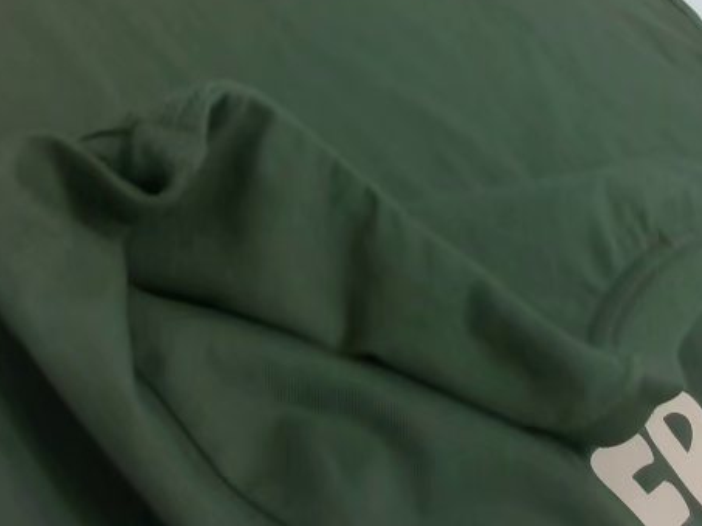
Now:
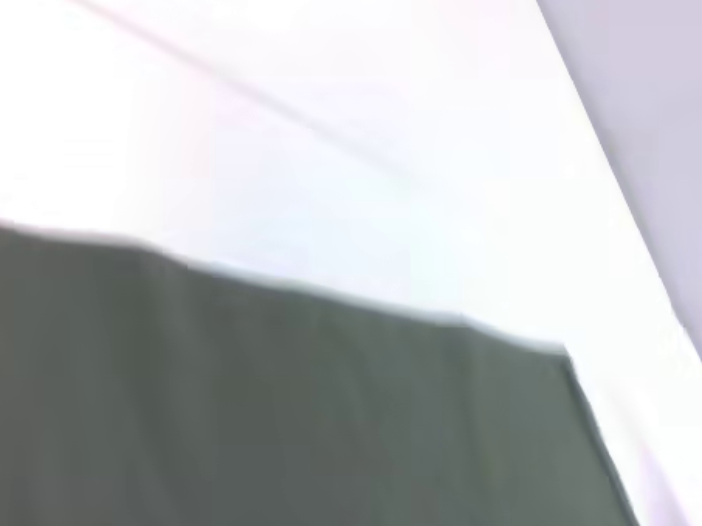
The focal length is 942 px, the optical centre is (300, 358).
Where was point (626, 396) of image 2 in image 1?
out of view
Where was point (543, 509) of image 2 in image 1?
out of view
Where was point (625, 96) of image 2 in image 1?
out of view
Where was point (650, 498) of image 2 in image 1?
out of view
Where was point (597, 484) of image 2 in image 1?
out of view
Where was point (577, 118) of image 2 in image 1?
out of view
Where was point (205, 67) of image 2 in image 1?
out of view
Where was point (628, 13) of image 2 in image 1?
out of view
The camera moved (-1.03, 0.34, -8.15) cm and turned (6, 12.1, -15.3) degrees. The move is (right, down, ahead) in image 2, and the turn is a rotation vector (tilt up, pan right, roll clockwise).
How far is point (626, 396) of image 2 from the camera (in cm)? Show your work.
Same point in image 1: out of view, so can't triangulate
Depth ≈ 71.8 cm
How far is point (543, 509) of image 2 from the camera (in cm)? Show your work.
Same point in image 1: out of view, so can't triangulate
Depth ≈ 51.1 cm
